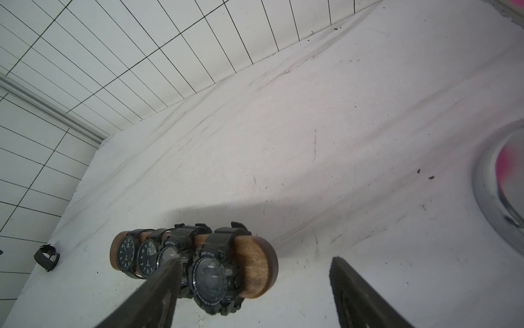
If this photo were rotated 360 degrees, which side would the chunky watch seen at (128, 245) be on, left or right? Left.
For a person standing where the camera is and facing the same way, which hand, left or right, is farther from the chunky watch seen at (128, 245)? Right.
